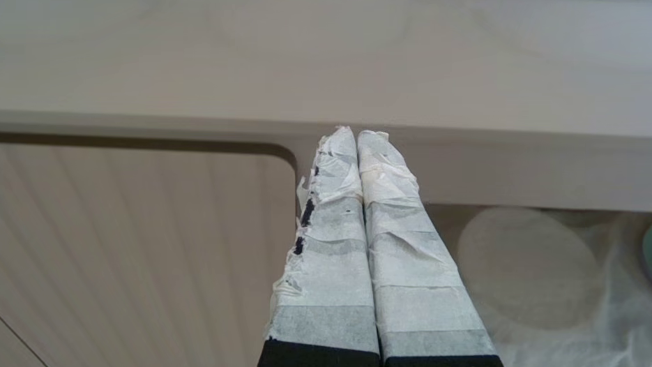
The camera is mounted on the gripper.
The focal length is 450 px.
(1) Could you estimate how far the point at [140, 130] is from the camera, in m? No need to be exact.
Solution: approx. 0.37 m
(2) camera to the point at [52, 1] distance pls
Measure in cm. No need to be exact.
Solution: approx. 48 cm
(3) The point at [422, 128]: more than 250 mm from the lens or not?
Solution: yep
